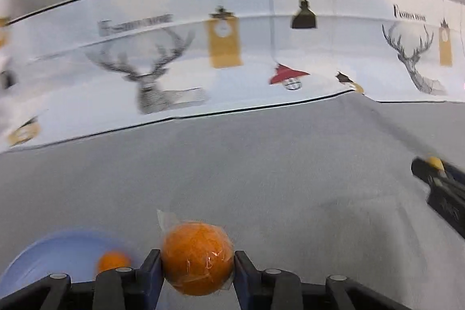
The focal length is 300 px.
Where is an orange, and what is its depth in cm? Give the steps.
Location: (196, 250)
Edges: (197, 221), (197, 295)
Apparent size = 295 − 221 = 74 px
Real size ≈ 3.3 cm
Distance from the camera = focal length × real size ÷ apparent size = 300 × 3.3 ÷ 74 = 13.4 cm
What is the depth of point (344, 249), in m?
0.316
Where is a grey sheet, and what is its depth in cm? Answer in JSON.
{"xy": [310, 187], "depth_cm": 37.4}
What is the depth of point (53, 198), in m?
0.370
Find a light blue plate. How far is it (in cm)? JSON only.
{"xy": [72, 252], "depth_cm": 30.9}
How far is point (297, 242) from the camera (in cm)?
32.7
